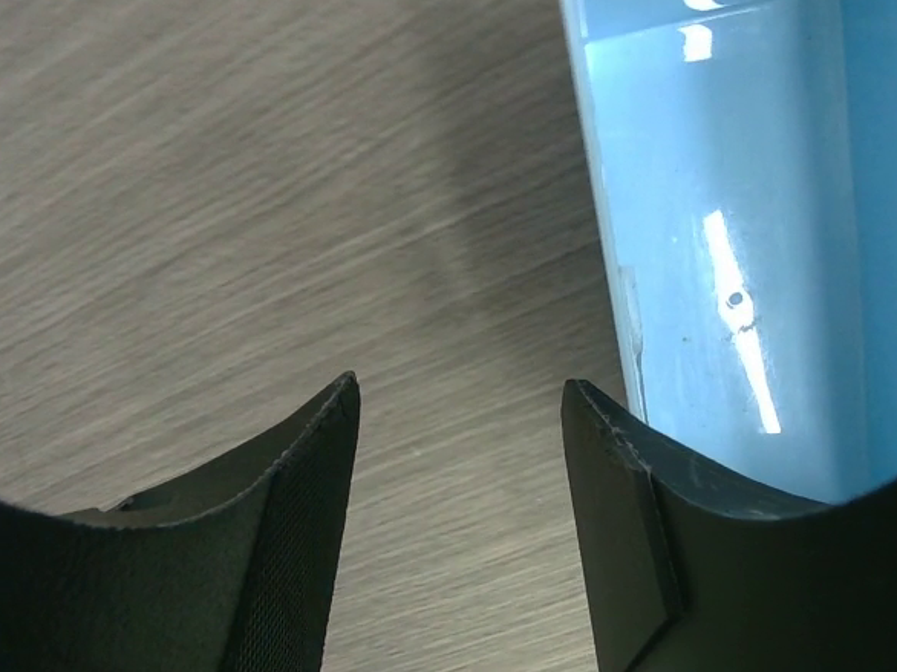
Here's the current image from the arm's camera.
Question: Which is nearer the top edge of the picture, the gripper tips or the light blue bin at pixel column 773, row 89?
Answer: the light blue bin at pixel column 773, row 89

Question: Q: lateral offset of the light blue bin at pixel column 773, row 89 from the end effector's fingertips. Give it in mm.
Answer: right 86

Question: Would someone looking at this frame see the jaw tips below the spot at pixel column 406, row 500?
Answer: no

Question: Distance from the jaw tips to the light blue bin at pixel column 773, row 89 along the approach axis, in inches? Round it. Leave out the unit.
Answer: 3

